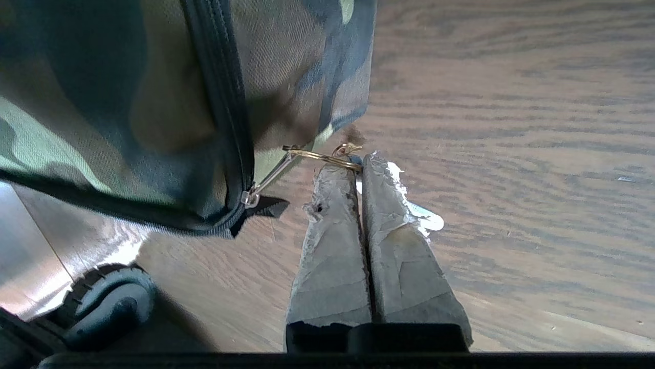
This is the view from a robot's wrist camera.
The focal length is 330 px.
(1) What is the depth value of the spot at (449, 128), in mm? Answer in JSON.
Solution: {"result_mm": 248}
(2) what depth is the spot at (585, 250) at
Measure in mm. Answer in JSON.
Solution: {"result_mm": 245}
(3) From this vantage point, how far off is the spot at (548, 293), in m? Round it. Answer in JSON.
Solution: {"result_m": 0.28}
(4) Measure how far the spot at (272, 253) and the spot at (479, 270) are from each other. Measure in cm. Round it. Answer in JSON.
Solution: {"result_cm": 24}
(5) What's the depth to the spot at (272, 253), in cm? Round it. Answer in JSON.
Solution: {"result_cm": 42}
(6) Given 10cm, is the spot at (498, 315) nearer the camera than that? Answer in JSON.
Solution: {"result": false}
